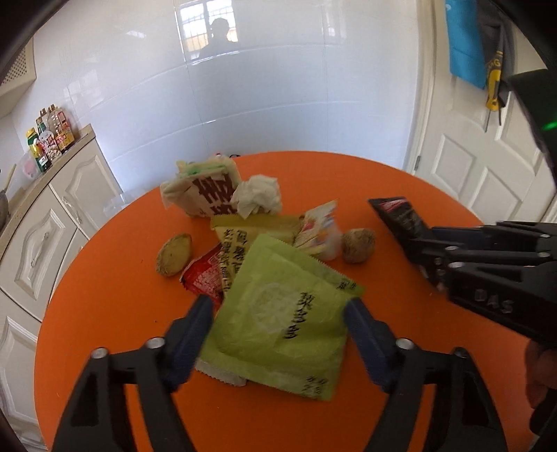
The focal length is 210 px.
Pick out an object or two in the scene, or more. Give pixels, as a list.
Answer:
- orange table (115, 313)

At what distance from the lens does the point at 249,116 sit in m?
0.81

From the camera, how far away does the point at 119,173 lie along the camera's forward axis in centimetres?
80.0

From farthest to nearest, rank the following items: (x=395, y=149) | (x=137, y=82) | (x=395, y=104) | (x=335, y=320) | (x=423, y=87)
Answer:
(x=395, y=149) > (x=395, y=104) > (x=423, y=87) > (x=137, y=82) > (x=335, y=320)

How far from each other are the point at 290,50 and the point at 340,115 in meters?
0.40

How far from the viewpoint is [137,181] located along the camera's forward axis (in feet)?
2.84

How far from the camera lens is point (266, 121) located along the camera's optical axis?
2.792ft

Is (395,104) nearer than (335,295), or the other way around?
(335,295)

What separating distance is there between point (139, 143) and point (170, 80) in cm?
30.6

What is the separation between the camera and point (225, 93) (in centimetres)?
71.0

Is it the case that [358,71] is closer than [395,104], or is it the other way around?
[358,71]

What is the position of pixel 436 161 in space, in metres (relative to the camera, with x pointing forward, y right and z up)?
(0.843, 0.793, 0.382)

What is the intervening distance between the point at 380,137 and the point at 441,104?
1.387ft

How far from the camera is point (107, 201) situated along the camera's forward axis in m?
0.77

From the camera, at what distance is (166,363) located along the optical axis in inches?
2.53

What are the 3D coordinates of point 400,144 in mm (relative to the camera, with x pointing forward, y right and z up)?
(1074, 723, 556)

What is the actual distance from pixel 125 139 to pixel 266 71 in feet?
2.13

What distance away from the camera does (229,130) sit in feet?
2.74
